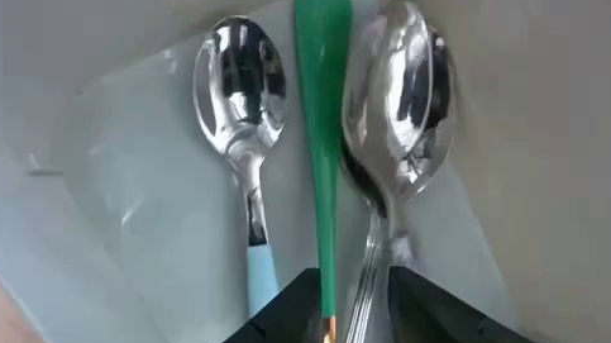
| lateral correction for the green-handled spoon at (x=325, y=146) | Left. |
